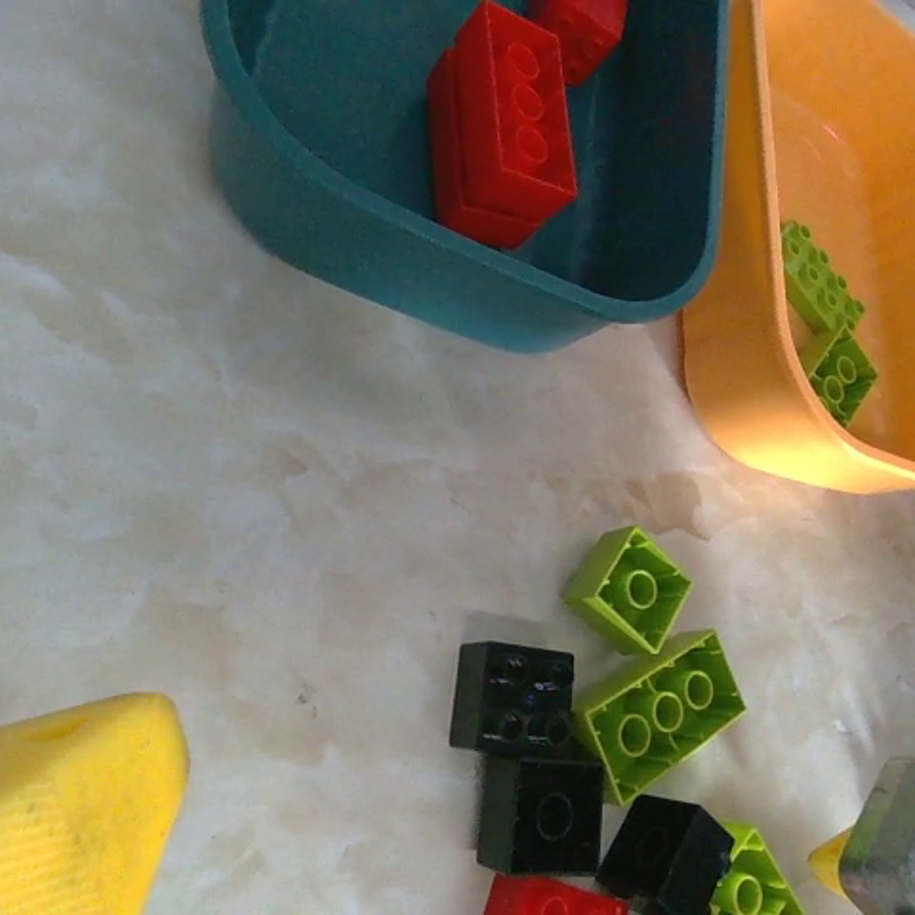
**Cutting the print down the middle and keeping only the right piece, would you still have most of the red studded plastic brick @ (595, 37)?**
yes

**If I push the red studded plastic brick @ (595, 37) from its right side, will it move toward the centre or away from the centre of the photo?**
toward the centre

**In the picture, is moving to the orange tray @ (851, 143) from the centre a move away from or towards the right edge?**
towards

